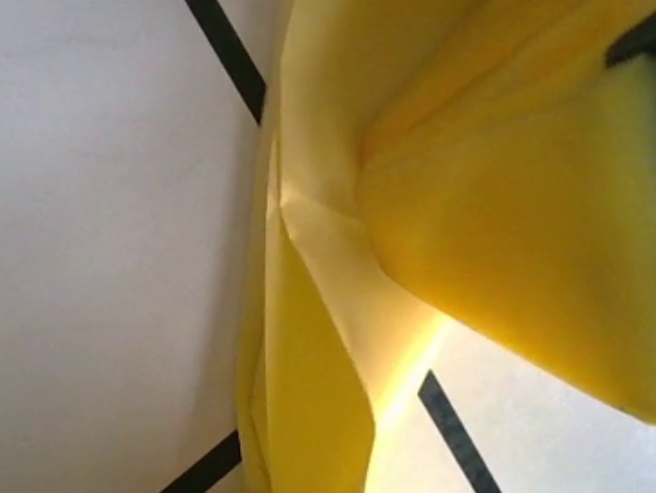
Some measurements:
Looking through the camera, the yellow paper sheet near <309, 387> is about 9cm away.
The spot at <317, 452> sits 9cm from the camera.
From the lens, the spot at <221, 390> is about 9cm away.
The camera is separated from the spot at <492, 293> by 7cm.
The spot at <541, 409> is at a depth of 12cm.
